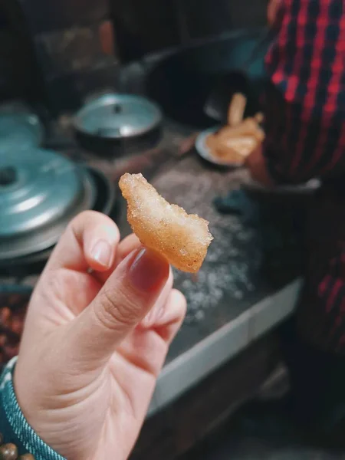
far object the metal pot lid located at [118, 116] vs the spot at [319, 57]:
metal pot lid located at [118, 116]
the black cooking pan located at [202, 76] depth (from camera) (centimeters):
172.4
